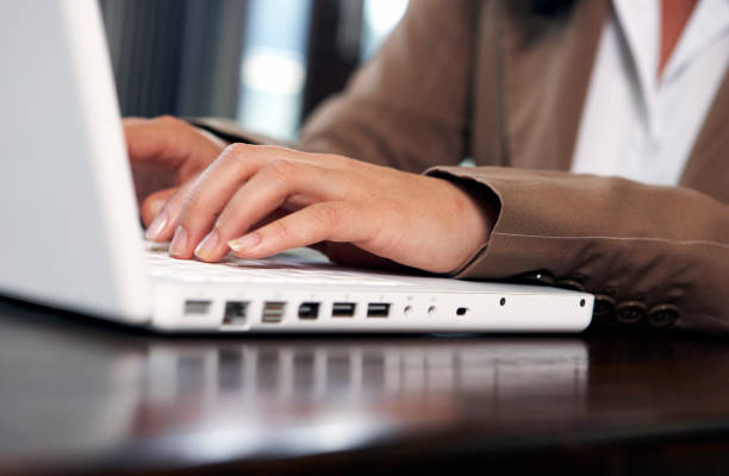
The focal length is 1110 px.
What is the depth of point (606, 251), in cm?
61.5
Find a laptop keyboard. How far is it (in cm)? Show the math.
Location: (265, 270)
Edge pixels: (148, 263), (410, 282)
Apparent size = √((410 - 148)² + (282 - 263)²) = 263 px
Real size ≈ 13.0 cm
Distance = focal length · real size / apparent size = 1110 · 13.0 / 263 = 54.9 cm
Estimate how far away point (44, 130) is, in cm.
46.5
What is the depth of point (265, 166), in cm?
57.9
